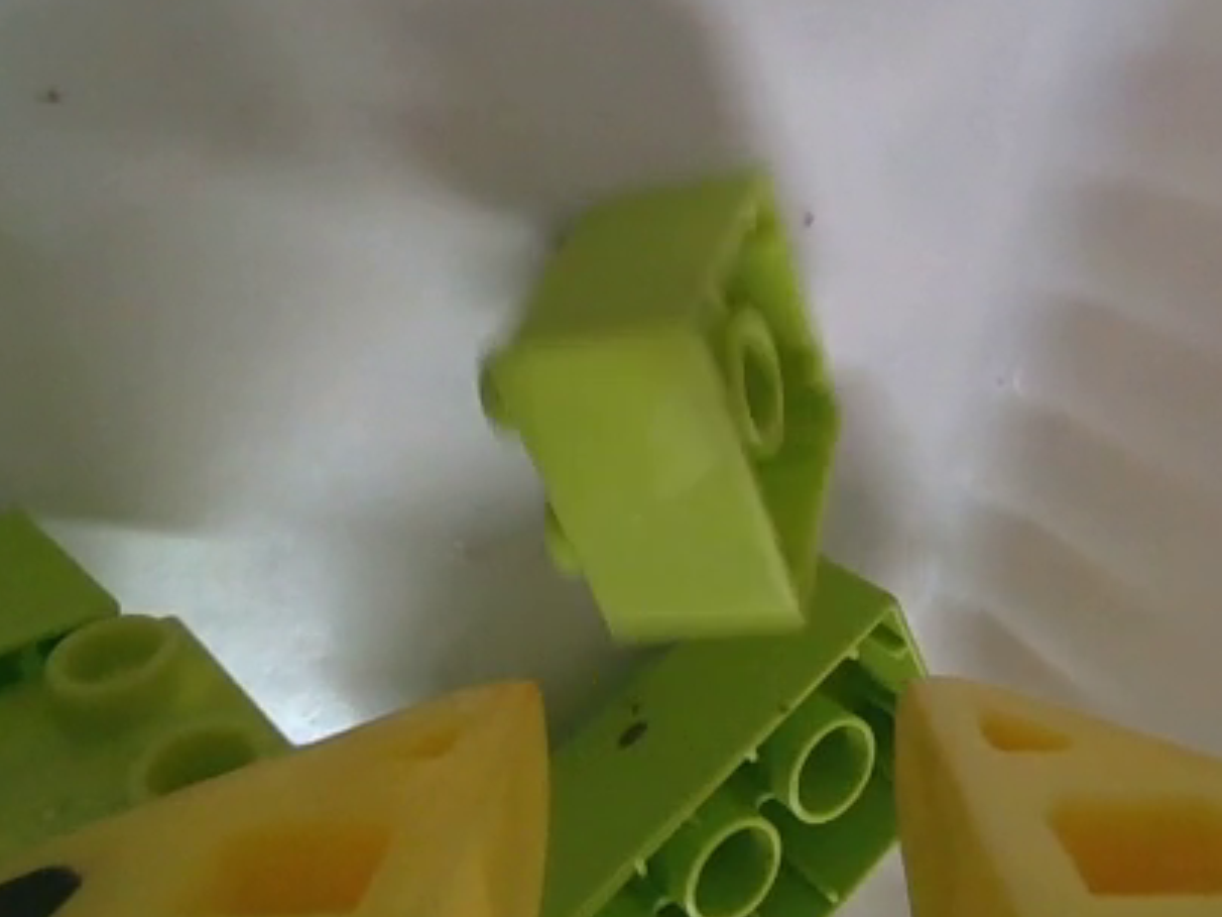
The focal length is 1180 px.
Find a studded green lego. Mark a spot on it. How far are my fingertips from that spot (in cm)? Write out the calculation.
Where the fingertips would meet: at (722, 729), depth ≈ 9.4 cm
Studded green lego: at (660, 379), depth ≈ 9.7 cm
Forward = object depth − fingertip depth = 9.7 − 9.4 = 0.3 cm
Right of the fingertips ≈ -0.5 cm
Down from the fingertips ≈ -2.8 cm
Distance = √(forward² + right² + down²) = √(0.3² + (-0.5)² + (-2.8)²) = 2.9 cm
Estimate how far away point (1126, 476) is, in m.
0.147
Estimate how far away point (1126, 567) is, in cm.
14.6
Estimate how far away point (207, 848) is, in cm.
6.7
